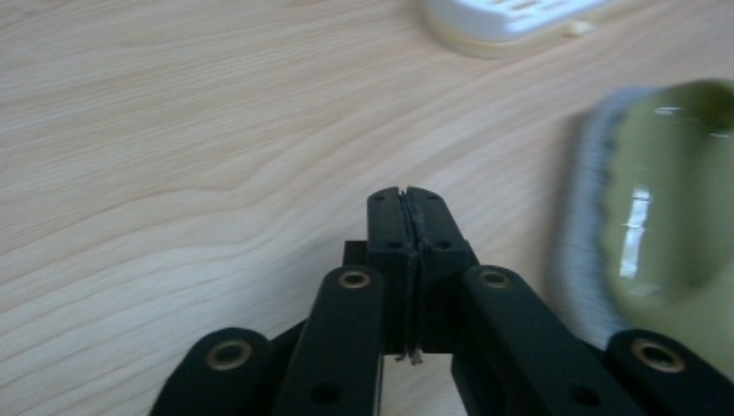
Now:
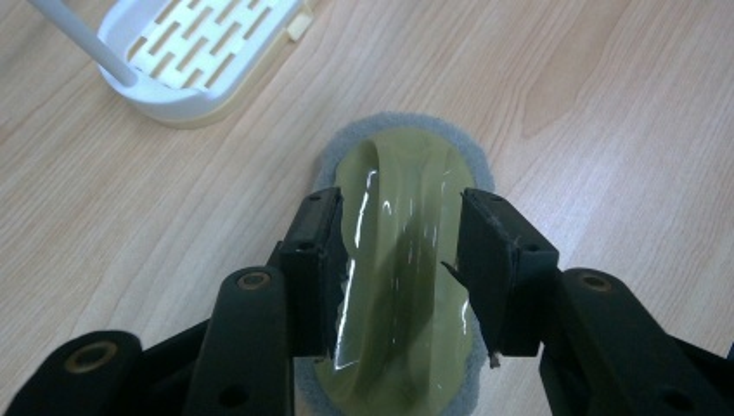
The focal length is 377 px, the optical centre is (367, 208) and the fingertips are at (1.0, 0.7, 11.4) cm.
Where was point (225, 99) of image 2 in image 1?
[513, 39]
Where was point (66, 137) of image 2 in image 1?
[356, 19]
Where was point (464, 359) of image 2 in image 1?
out of view
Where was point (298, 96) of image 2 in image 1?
[565, 71]
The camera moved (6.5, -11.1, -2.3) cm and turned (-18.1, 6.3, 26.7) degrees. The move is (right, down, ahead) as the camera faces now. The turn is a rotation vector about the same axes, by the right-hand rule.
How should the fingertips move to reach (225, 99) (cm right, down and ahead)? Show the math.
Same point in image 1: (513, 39)
Lens distortion: small
Corrected for the turn = (513, 39) rotated by (18.1, -6.3, -26.7) degrees = (357, -177)
Parallax in y = -177 - 99 = -276 px
Pixels from centre = -177 - 208 = -385 px
Depth = (focal length · move down - pixels from centre · move ahead) / parallax = (377 · (-11.1) - (-385) · (-2.3)) / (-276) = (-4184.7 - 885.5) / (-276) = -5070.2 / (-276) = 18.4 cm
Right of the camera = (x - centre x) · depth / focal length = (225 - 367) · 18.4 / 377 = -6.9 cm
Down from the camera = (y - centre y) · depth / focal length = (99 - 208) · 18.4 / 377 = -5.3 cm
From the fingertips = (right, down, depth) - fingertips = (-6.9, -5.3, 18.4) - (1.0, 0.7, 11.4) = (-7.9, -6.0, 7.0) cm
Between the fingers? no
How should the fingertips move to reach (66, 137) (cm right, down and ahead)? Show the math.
Same point in image 1: (356, 19)
Lens distortion: small
Corrected for the turn = (356, 19) rotated by (18.1, -6.3, -26.7) degrees = (167, -122)
Parallax in y = -122 - 137 = -259 px
Pixels from centre = -122 - 208 = -330 px
Depth = (focal length · move down - pixels from centre · move ahead) / parallax = (377 · (-11.1) - (-330) · (-2.3)) / (-259) = (-4184.7 - 759) / (-259) = -4943.7 / (-259) = 19.1 cm
Right of the camera ≈ -15.4 cm
Down from the camera ≈ -3.6 cm
From the fingertips = (right, down, depth) - fingertips = (-15.4, -3.6, 19.1) - (1.0, 0.7, 11.4) = (-16.4, -4.3, 7.7) cm
Between the fingers? no
